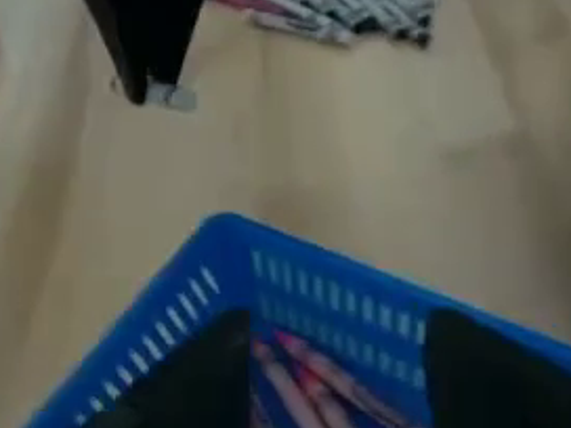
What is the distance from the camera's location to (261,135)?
0.382 m

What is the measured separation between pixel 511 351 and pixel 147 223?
0.927ft

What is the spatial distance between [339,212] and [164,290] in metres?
0.114

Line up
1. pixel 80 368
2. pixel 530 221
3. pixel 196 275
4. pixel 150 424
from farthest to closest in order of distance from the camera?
pixel 530 221, pixel 196 275, pixel 80 368, pixel 150 424

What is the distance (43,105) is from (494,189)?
0.938ft

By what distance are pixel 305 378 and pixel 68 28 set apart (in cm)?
35.2

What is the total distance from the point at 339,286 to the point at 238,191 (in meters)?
0.126

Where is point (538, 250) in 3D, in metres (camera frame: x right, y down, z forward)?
(0.111, 0.016, 0.298)

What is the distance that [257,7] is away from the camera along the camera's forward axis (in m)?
0.464

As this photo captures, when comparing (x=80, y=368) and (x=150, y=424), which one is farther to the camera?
(x=80, y=368)

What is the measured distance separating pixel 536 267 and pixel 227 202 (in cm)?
15.2

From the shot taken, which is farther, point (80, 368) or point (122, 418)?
point (80, 368)

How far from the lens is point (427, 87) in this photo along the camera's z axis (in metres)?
0.385

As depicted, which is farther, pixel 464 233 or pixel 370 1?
pixel 370 1

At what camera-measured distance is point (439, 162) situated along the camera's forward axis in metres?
0.344

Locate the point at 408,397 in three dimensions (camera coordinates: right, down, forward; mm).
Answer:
(46, 69, 256)

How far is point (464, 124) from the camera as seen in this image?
35.8 cm

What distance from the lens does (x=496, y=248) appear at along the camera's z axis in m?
0.302

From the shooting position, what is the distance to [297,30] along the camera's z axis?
0.441 metres

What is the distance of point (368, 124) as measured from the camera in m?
0.371

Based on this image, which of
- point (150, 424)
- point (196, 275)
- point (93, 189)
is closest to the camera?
point (150, 424)

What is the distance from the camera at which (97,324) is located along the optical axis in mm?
313

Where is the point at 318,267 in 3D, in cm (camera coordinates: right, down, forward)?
(1.2, 1.9, 24.4)
